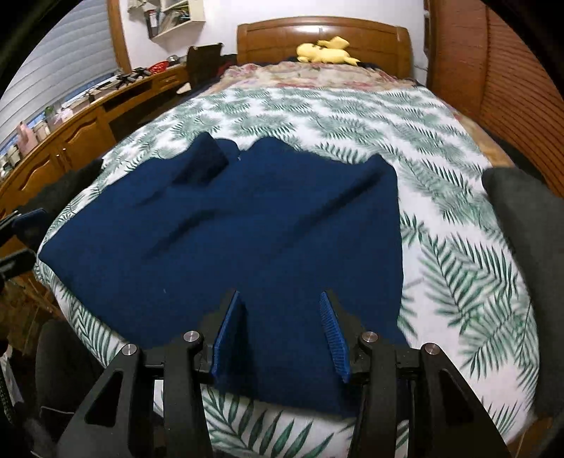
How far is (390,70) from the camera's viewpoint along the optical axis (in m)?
1.163

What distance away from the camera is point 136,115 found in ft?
3.855

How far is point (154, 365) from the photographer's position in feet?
0.199

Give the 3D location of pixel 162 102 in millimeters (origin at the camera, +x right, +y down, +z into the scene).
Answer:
(-1014, -1158, 1355)

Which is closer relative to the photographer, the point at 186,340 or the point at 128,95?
the point at 186,340

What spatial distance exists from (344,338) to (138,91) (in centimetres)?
191.6

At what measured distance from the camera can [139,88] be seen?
3.570 ft

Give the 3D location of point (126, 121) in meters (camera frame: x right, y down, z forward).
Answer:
(-1.148, -0.873, 1.110)

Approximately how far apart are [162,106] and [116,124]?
16.32 inches

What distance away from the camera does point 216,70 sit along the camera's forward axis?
1.369 metres

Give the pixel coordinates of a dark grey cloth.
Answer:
(517, 225)

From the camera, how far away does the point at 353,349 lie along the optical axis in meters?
0.072

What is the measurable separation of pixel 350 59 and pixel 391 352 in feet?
5.994

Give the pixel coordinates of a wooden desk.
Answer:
(81, 126)

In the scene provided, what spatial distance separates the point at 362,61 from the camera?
1.165m

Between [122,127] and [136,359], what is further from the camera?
[122,127]

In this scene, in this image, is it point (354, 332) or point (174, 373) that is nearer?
point (174, 373)

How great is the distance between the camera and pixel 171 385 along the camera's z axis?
0.050 meters

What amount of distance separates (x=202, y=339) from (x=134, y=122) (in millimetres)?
1821
